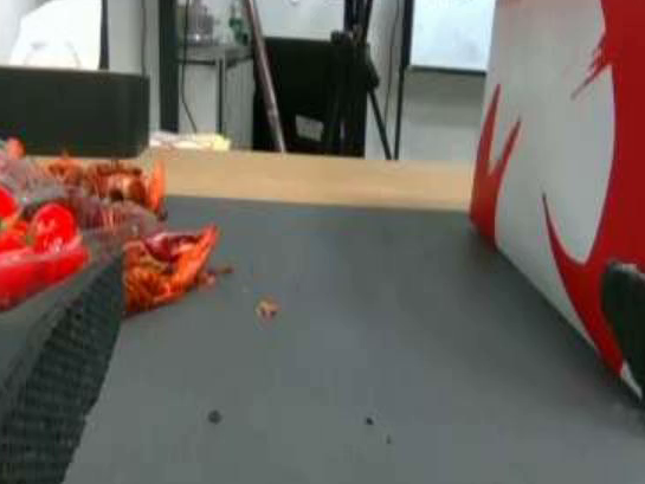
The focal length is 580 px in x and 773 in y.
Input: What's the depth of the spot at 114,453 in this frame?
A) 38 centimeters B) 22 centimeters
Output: B
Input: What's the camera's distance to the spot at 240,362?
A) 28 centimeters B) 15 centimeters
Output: A
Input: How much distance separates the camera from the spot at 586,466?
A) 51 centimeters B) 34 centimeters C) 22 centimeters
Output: C
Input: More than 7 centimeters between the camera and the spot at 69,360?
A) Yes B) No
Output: A
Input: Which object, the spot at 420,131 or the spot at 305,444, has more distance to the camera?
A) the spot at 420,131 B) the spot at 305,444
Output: A
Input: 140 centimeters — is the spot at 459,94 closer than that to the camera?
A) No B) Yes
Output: A
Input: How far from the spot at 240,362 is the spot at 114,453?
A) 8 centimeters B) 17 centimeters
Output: A
